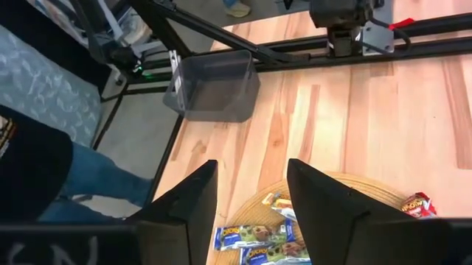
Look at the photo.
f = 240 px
The width across the grey bin works out to 21.2 centimetres.
Along the camera's viewing axis, the grey bin is 58.0 centimetres out.
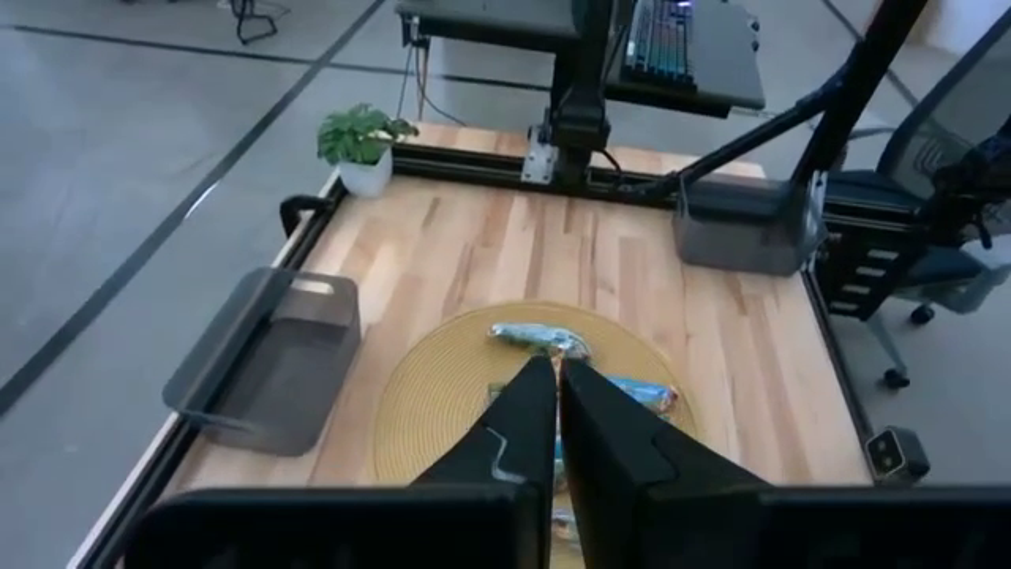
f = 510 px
The width across the translucent grey bin near 255,384 works out to 15.9 centimetres.
Along the camera's viewing axis, the translucent grey bin near 255,384 is 58.6 centimetres out.
